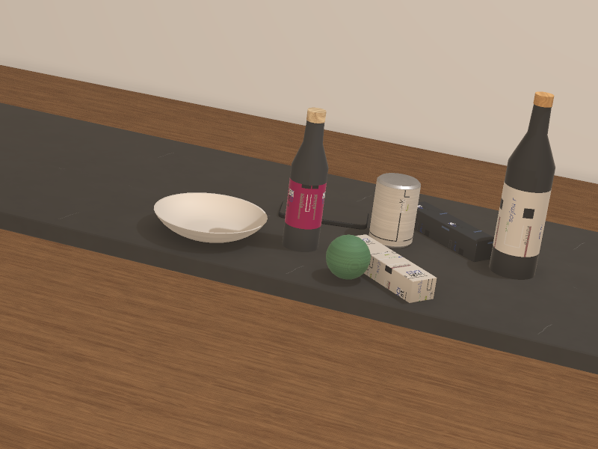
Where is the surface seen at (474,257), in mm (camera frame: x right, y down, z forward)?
(290, 54, 2234)

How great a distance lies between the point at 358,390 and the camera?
366.2 cm

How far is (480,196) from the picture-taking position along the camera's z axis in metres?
5.34

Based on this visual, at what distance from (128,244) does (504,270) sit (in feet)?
1.99

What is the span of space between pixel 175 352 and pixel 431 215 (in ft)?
5.21

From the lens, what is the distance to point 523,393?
12.342ft

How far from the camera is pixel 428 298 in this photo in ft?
6.77

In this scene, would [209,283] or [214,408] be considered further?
[209,283]

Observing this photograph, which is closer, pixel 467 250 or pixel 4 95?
pixel 467 250

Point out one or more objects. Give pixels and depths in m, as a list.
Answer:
- box (453, 233): 2.269 m

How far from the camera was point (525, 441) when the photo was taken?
3.50m

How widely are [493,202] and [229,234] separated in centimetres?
327.8

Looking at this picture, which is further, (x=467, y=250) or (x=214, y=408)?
(x=214, y=408)

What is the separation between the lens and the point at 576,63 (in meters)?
5.55

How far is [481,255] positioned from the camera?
2.24 m

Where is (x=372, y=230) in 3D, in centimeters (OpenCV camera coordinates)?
(12.4, 0.9, 226.2)

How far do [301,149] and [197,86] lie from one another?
3.99m

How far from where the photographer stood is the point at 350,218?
7.676ft
